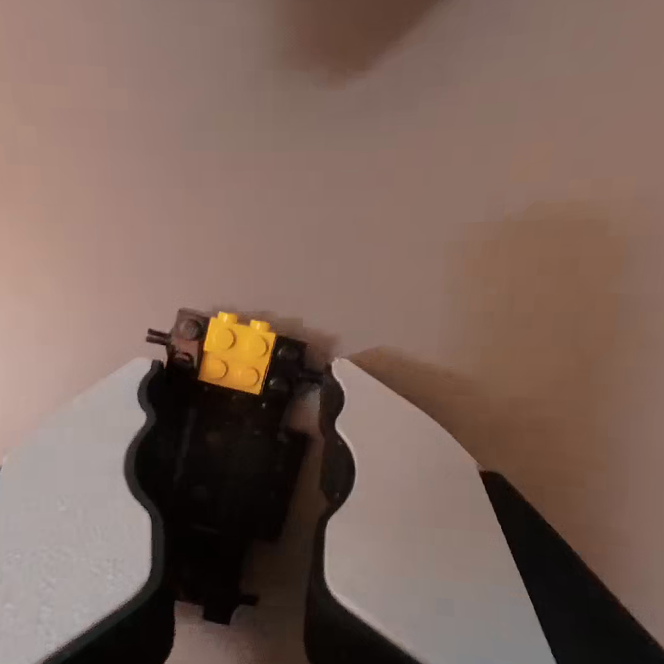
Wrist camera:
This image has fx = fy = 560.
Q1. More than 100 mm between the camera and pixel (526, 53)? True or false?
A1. True.

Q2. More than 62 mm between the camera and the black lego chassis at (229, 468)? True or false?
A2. True.

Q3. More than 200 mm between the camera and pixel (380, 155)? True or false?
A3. False.

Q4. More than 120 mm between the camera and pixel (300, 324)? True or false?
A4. True.

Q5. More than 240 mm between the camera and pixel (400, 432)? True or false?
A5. False.

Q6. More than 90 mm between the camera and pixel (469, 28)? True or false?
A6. True.

